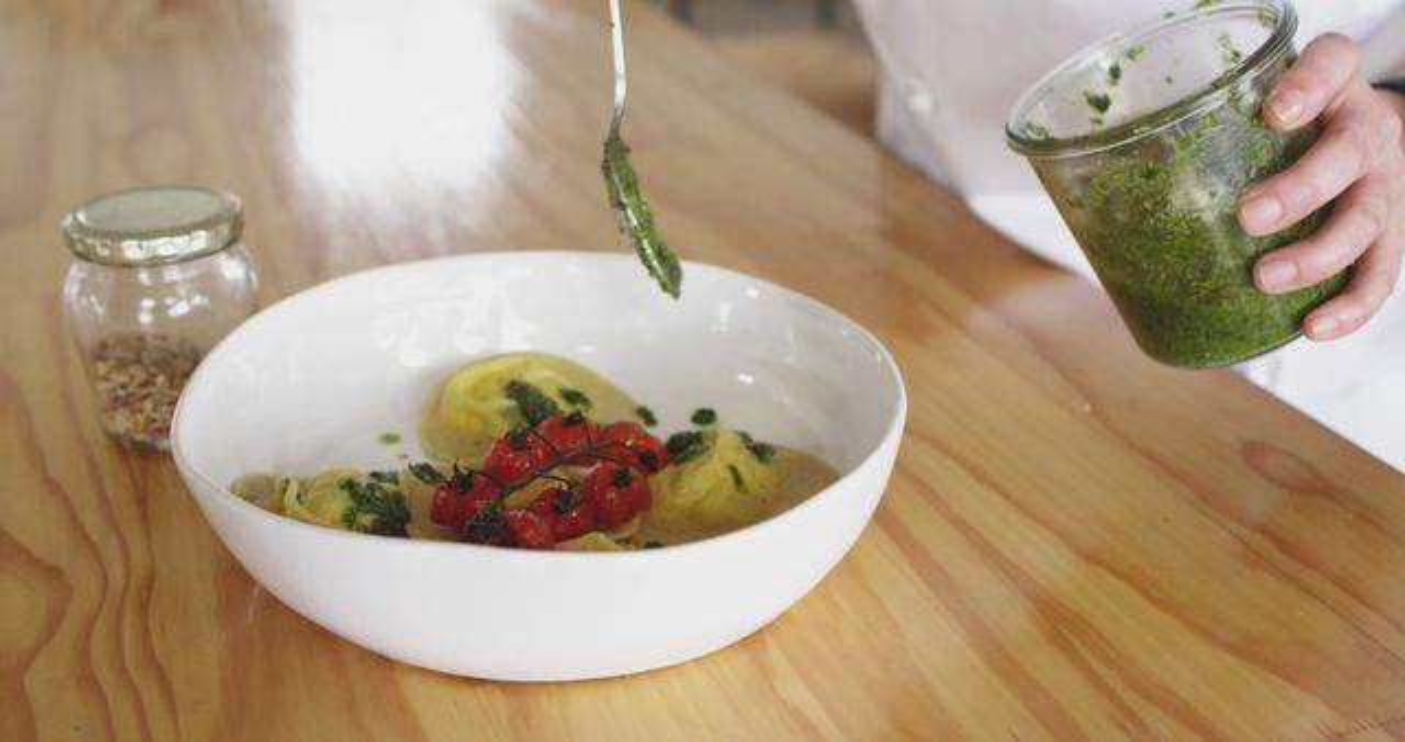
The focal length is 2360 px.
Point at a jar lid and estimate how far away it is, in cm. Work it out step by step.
Position in the image: (154, 225)
Opposite edges: (64, 233), (242, 216)
Span in pixels = sqrt((242 - 64)^2 + (233 - 216)^2) = 179 px
Actual span ≈ 6.5 cm
Depth = focal length * actual span / span in pixels = 2360 * 6.5 / 179 = 85.7 cm
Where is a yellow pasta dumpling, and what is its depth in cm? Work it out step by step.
Position in the image: (508, 398)
Opposite edges: (420, 422), (617, 387)
Span in pixels = sqrt((617 - 420)^2 + (422 - 387)^2) = 200 px
Actual span ≈ 7.4 cm
Depth = focal length * actual span / span in pixels = 2360 * 7.4 / 200 = 87.3 cm
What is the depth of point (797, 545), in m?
0.73
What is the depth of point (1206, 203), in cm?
78.0
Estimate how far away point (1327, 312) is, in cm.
80.6
